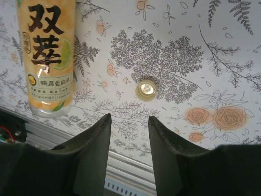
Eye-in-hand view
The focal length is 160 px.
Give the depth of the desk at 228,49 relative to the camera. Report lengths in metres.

Approx. 0.181m

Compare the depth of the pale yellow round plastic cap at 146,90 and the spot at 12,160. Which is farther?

The pale yellow round plastic cap at 146,90

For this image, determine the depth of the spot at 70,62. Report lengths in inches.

Approx. 8.5in

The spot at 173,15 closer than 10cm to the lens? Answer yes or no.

No

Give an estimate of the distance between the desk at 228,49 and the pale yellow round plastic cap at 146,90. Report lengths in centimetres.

Approx. 11.0cm

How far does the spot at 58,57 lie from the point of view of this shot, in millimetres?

Approx. 196mm

